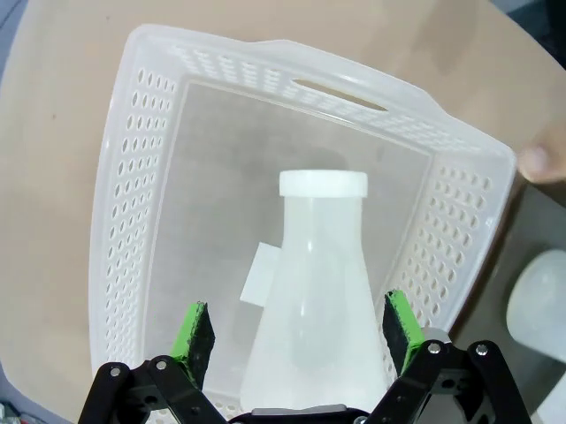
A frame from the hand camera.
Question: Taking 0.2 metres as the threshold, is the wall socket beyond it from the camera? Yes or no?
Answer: I can't find the wall socket in this picture.

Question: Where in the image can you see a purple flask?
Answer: I can't find the purple flask in this picture.

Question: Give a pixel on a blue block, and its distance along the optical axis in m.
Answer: No blue block in view, so I can't say.

